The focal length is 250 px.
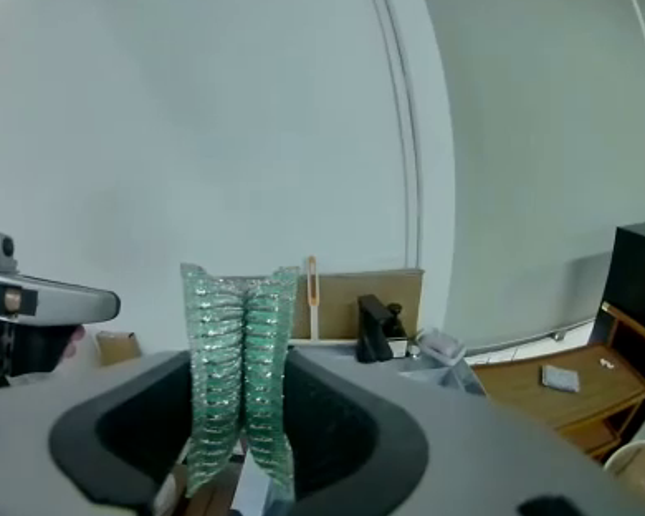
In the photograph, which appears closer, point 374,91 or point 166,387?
point 166,387

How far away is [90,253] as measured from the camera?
0.627 m

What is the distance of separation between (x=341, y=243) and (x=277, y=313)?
583 mm

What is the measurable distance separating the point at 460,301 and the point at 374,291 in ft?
1.144

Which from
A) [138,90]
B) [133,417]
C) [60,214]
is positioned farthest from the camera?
[60,214]

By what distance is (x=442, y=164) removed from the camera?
0.602 metres

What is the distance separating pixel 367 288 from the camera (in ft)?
2.264

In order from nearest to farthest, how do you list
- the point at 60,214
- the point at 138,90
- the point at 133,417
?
the point at 133,417 → the point at 138,90 → the point at 60,214

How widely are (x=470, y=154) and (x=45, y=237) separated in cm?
153.1

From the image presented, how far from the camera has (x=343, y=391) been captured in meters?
0.080

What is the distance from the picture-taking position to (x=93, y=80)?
445 millimetres

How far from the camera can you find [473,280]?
0.810 m

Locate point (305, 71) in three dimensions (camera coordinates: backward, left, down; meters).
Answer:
(-0.535, 0.017, -0.463)

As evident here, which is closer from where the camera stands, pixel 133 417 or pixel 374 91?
pixel 133 417

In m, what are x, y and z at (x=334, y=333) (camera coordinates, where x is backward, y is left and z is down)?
(-0.726, -0.040, 0.214)

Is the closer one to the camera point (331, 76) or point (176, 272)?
point (331, 76)

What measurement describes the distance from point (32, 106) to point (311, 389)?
1264mm

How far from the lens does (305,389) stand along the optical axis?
0.308 feet

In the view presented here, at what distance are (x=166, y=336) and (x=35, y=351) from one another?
0.741 meters

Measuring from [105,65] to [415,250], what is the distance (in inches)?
42.81

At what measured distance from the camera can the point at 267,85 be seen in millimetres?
535

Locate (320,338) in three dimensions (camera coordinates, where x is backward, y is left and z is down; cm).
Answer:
(-72.7, 0.2, 23.1)

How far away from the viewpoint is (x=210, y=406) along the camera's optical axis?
0.093 metres
